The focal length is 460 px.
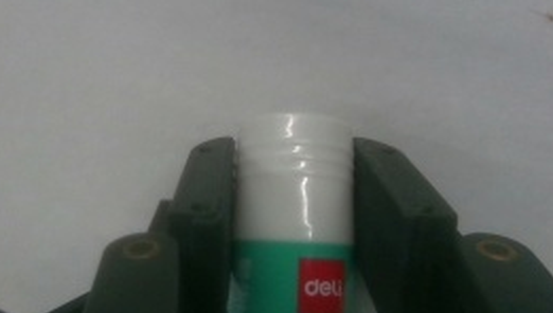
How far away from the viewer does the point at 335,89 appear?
0.120 metres

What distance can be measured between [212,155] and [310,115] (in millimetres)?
21

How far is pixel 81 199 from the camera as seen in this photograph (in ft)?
0.378

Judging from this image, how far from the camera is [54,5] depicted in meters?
0.128

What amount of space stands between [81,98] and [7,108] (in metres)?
0.021

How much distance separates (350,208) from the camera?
0.090 m

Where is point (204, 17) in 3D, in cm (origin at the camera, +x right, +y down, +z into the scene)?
(-2.0, -3.9, 12.6)

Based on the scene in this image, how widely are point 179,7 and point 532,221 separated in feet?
0.347

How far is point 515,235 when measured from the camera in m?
0.111

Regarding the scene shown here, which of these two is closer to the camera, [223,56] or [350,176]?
[350,176]

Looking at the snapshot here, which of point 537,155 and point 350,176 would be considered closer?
point 350,176

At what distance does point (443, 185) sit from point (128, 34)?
92 millimetres

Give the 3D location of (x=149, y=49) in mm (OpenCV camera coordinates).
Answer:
(-35, -30, 124)

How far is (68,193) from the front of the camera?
0.379 ft

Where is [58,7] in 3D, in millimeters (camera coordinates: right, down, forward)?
(-63, -43, 127)

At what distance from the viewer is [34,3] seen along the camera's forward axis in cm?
12.8

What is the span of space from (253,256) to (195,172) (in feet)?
0.062

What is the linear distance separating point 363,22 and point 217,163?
6.3cm

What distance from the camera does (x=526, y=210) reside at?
113 millimetres

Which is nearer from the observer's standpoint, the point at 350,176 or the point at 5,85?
the point at 350,176

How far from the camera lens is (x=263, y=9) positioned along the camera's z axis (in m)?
0.126
